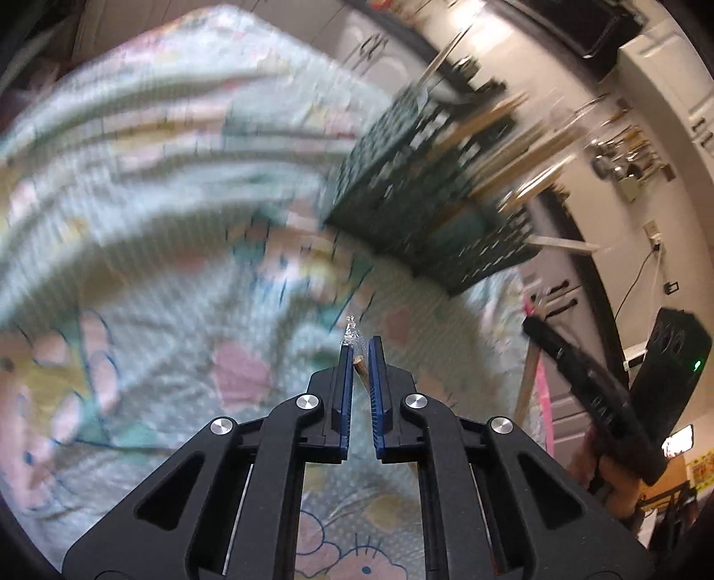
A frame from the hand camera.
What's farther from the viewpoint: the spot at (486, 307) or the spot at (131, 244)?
The spot at (486, 307) is the farther one.

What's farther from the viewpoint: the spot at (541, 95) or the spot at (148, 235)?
The spot at (541, 95) is the farther one.

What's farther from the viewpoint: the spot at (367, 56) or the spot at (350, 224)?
The spot at (367, 56) is the farther one.

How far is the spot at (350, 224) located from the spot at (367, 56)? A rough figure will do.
115 centimetres or so.

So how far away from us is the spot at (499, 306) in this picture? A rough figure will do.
Depth: 38 centimetres.

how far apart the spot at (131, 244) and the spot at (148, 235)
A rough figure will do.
Close to 1 centimetre.

